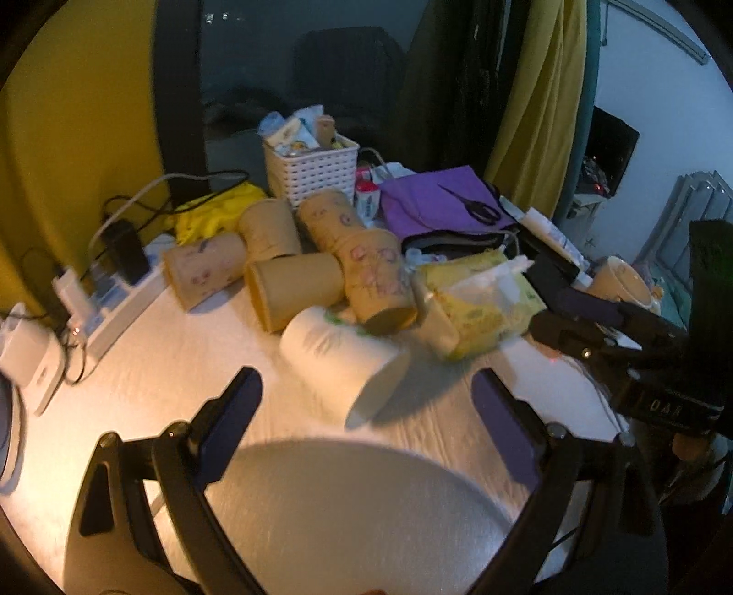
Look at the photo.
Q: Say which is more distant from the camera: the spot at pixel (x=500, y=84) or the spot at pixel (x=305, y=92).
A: The spot at pixel (x=500, y=84).
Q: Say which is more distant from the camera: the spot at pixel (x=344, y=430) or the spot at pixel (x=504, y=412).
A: The spot at pixel (x=344, y=430).
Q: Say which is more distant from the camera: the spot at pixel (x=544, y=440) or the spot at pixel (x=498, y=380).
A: The spot at pixel (x=498, y=380).
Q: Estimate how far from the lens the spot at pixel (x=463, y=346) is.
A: 22.9 centimetres.
